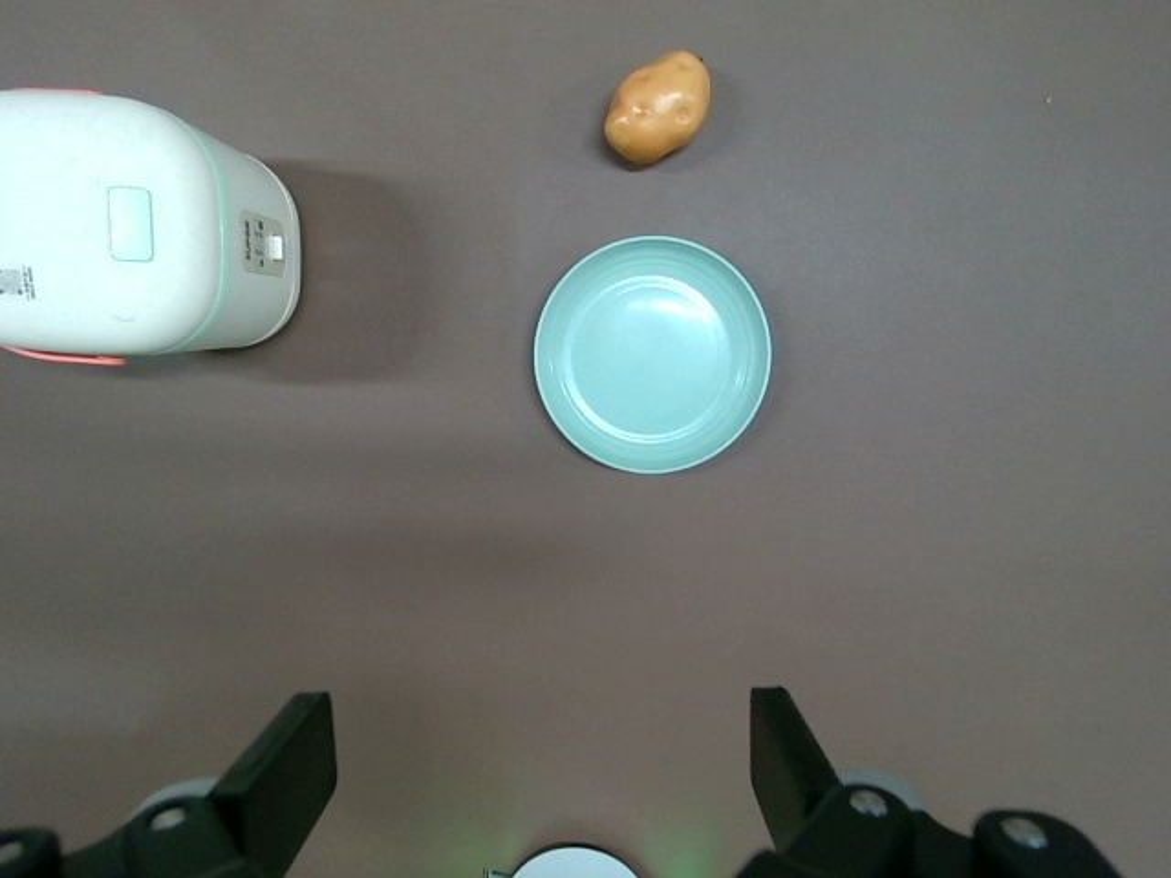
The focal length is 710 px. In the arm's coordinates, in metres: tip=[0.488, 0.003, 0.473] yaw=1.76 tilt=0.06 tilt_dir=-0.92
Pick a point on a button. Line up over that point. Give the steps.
Button: pixel (132, 227)
Where the gripper would land: (611, 419)
Error right in the picture ≈ -0.288 m
Error up in the picture ≈ 0.146 m
Picture right, in the arm's axes = (cos(yaw), sin(yaw)) = (cos(1.76), sin(1.76)) = (-0.188, 0.982)
Picture up, in the arm's axes = (-sin(yaw), cos(yaw)) = (-0.982, -0.188)
Move = error right · picture right + error up · picture up = -0.288 · (-0.188, 0.982) + 0.146 · (-0.982, -0.188) = (-0.089, -0.310) m
Goal = tip + move = (0.488, 0.003) + (-0.089, -0.310) = (0.399, -0.307) m
Length of the move = √((-0.089)² + (-0.310)²) = 0.323 m
Lined up before the move (within 0.02 m)? 0.323 ≥ 0.02, so no
